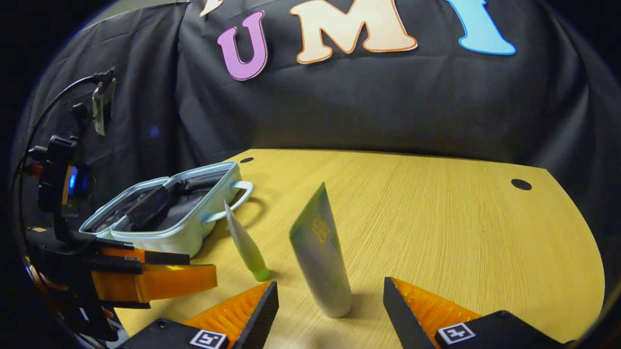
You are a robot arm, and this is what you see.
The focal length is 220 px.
<question>How far from the camera would you say the spot at (x=283, y=35) is? Tell me briefly.</question>
<answer>The scene depth at the spot at (x=283, y=35) is 623 millimeters.</answer>
<question>How far away from the viewer does the bigger tube at (x=321, y=250) sit? Tell me briefly.</question>
<answer>The depth of the bigger tube at (x=321, y=250) is 140 millimeters.</answer>
<question>Estimate how far the bigger tube at (x=321, y=250) lies from the spot at (x=207, y=255) in the physical scene. Answer in a sentence.</question>
<answer>The direct distance between the spot at (x=207, y=255) and the bigger tube at (x=321, y=250) works out to 283 millimeters.</answer>
<question>Need depth of the spot at (x=382, y=317) from the camera. Use a full sentence.</question>
<answer>The distance between the camera and the spot at (x=382, y=317) comes out to 171 millimeters.</answer>
<question>What's the distance from my viewpoint to the spot at (x=207, y=255)? Answer in a sentence.</question>
<answer>The z-distance from the camera to the spot at (x=207, y=255) is 321 millimeters.</answer>
